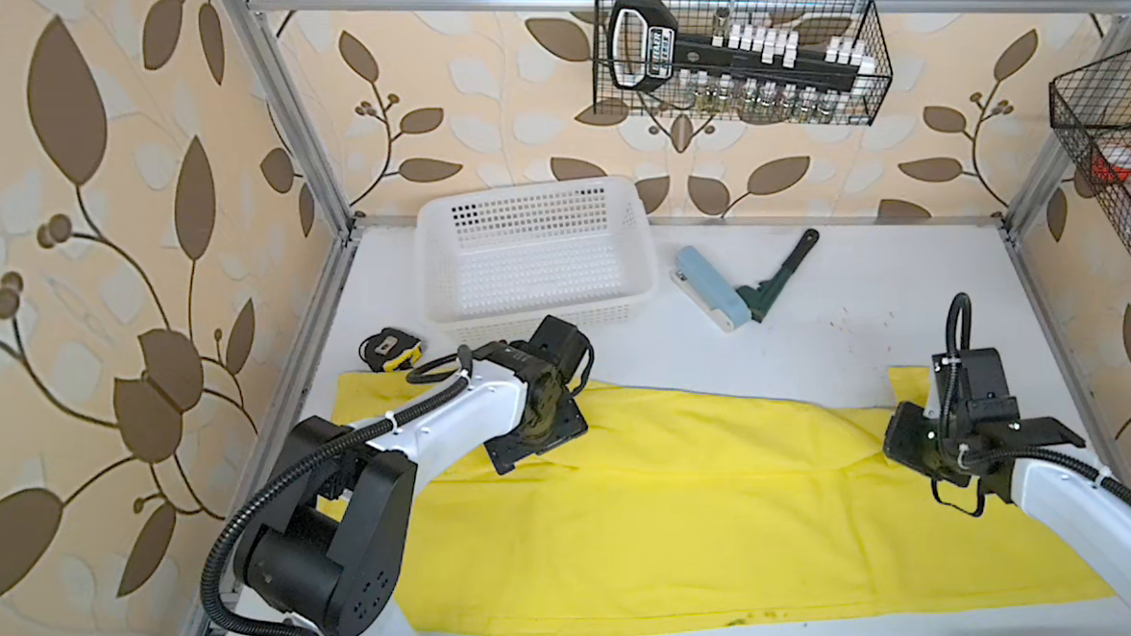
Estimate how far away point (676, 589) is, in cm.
84.0
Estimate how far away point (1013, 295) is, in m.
1.145
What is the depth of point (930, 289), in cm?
114.3
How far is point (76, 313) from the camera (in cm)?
69.3
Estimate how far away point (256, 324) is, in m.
1.008
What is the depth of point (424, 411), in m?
0.546
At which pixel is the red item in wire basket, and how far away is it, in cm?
(1121, 163), 82.4 cm
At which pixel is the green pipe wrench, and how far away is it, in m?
(761, 297), 1.109 m
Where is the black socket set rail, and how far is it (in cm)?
(647, 47), 86.6 cm
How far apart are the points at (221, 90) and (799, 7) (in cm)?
77.0
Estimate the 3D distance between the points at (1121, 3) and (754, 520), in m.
0.832
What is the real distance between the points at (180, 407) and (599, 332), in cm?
54.0
